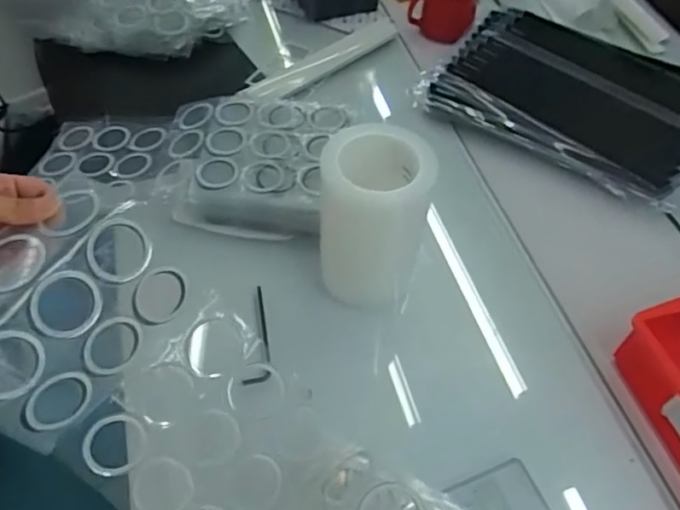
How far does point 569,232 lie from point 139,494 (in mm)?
632

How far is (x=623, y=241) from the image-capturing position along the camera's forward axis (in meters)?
0.764

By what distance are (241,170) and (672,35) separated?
809 mm

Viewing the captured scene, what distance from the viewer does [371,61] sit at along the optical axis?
3.156 feet

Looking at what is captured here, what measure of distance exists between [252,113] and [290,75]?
0.490ft

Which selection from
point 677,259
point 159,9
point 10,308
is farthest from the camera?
point 159,9

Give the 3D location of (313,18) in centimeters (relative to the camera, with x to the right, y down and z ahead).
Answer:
(-4.8, -42.8, 103.7)

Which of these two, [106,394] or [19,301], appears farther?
[106,394]

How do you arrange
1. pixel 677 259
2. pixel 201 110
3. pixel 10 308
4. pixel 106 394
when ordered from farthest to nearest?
pixel 201 110, pixel 677 259, pixel 106 394, pixel 10 308

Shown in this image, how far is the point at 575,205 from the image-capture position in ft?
2.650

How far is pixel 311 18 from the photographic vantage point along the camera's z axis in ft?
3.400

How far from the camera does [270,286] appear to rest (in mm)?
758

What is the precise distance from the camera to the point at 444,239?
0.628 metres

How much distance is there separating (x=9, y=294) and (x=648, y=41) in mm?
1072

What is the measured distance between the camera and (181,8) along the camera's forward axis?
90.8cm

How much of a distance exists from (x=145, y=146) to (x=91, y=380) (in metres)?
0.425

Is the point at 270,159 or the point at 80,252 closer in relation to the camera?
the point at 80,252

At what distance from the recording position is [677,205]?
2.452ft

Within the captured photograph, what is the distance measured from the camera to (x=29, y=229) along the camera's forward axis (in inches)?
17.56

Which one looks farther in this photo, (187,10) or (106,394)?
(187,10)

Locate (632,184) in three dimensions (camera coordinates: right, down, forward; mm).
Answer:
(392, -94, 768)

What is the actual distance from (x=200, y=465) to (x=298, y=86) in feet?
1.944

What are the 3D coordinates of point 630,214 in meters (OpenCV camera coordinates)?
(0.387, -0.054, 0.765)
